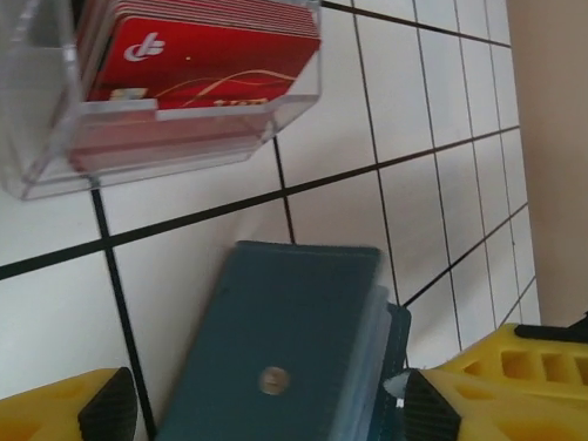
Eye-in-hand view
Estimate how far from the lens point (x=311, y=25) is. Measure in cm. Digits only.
16.9
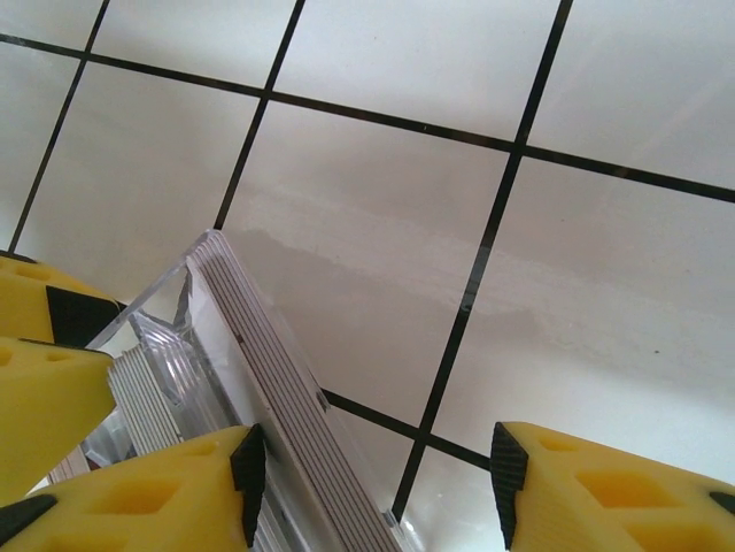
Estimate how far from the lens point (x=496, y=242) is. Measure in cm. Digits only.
15.0
